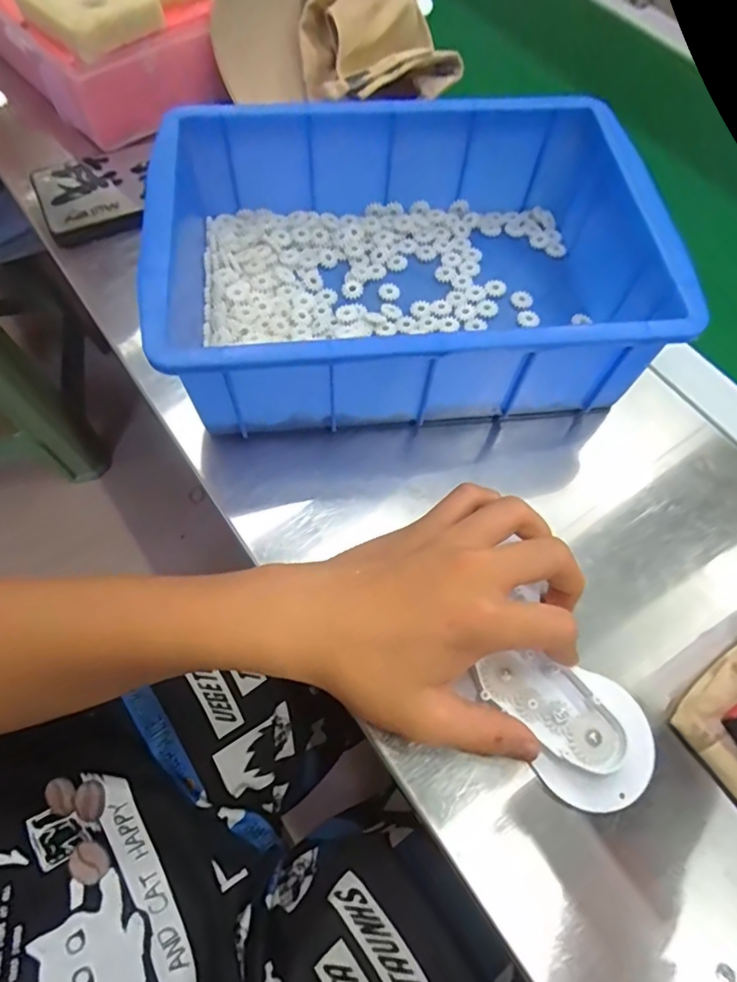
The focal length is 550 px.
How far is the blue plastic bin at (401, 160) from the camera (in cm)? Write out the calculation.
Edge pixels: (138, 285), (696, 271)
Physical size ≈ 35.7 cm
Apparent size = √((696 - 138)² + (285 - 271)²) = 558 px
Depth = focal length · physical size / apparent size = 550 · 35.7 / 558 = 35.2 cm
